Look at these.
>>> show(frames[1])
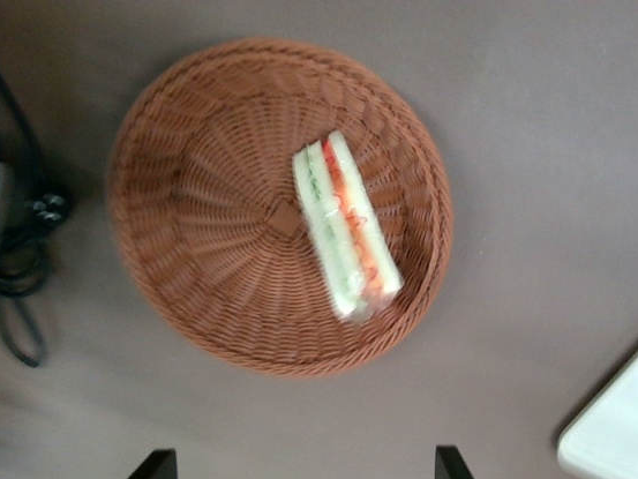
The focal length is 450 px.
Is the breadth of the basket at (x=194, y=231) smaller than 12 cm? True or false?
false

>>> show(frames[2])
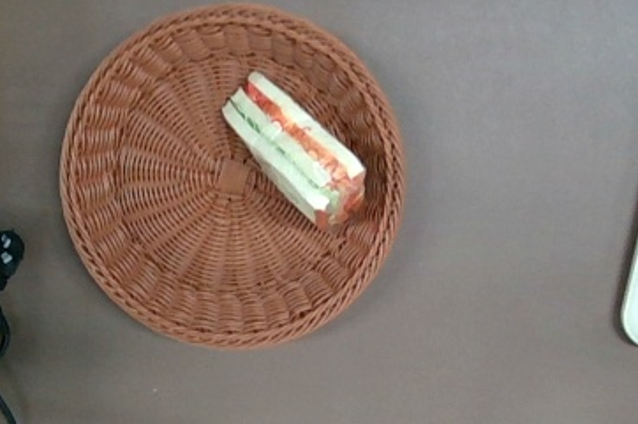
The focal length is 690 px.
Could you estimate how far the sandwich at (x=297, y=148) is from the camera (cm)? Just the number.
52.8

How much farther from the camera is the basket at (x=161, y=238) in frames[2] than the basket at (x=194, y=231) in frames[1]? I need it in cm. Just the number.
20.6

